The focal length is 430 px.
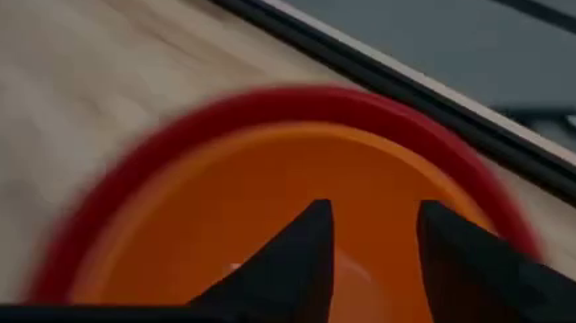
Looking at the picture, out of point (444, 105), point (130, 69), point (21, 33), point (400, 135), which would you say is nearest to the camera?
point (400, 135)

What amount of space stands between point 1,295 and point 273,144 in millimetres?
260

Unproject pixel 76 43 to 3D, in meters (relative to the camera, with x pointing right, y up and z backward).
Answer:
(-0.223, 0.126, -0.471)

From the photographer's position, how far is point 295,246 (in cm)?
7.8

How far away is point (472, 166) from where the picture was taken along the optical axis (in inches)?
8.32

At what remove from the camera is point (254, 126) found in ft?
0.858

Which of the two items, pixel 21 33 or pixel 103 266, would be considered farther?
pixel 21 33

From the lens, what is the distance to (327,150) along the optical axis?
0.811 ft

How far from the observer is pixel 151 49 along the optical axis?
0.446 m

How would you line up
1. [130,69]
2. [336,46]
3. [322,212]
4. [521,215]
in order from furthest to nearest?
[130,69]
[336,46]
[521,215]
[322,212]

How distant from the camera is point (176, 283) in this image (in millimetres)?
257

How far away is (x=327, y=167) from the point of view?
0.251 metres

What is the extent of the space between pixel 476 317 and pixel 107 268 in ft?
0.716

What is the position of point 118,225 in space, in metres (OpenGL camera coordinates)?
(-0.095, -0.036, -0.255)

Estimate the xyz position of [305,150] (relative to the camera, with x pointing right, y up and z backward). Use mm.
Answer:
(11, 7, -251)

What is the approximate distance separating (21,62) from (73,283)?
32.7 centimetres

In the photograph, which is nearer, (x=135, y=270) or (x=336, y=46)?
(x=135, y=270)

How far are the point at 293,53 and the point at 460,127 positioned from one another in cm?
17.1

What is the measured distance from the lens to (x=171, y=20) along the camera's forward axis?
0.460m

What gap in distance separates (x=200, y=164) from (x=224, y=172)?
14mm

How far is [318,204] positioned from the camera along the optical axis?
103 mm

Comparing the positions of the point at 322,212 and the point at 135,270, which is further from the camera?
the point at 135,270

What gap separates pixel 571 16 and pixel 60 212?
1.636m
